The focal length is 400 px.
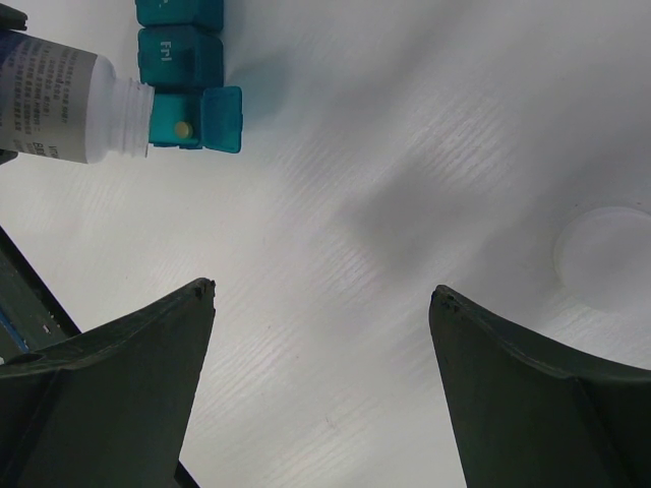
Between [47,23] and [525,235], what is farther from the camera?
[47,23]

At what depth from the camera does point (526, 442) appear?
76mm

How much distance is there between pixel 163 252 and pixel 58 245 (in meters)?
0.113

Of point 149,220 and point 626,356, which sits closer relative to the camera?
point 626,356

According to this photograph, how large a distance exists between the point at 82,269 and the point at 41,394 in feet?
0.926

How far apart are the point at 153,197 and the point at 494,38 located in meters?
0.211

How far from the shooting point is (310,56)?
19.1 cm

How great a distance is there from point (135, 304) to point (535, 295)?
257mm

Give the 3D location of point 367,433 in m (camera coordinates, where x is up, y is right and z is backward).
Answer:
(-0.109, 0.023, -0.226)

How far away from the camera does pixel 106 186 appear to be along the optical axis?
10.75 inches

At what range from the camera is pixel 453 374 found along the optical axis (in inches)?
4.73

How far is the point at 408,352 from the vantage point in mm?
204

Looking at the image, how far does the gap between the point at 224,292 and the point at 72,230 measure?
14.4 cm

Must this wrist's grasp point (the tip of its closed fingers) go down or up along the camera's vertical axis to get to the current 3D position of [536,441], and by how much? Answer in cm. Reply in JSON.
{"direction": "down", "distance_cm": 1.9}

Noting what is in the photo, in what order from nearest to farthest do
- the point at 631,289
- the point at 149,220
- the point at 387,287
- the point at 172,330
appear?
the point at 172,330 → the point at 631,289 → the point at 387,287 → the point at 149,220

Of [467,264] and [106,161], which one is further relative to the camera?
[106,161]

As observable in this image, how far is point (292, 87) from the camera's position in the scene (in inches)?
7.85

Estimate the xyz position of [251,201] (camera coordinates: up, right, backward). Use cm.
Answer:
(2.4, -4.2, -22.5)

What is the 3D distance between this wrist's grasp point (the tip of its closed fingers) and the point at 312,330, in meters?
0.083

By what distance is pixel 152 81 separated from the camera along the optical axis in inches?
8.24

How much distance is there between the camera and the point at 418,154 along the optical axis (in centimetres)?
18.0

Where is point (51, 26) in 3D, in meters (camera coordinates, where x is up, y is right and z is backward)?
(0.144, -0.183, -0.262)

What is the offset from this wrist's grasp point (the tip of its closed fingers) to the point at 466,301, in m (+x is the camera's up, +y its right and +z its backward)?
(0.000, 0.046, 0.027)

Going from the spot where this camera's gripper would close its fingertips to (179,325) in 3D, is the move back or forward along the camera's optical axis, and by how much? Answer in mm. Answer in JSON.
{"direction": "back", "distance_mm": 33}

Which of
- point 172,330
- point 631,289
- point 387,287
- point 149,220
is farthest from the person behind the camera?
point 149,220

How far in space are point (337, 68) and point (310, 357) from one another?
0.510 feet

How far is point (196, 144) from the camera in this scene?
20.5 cm
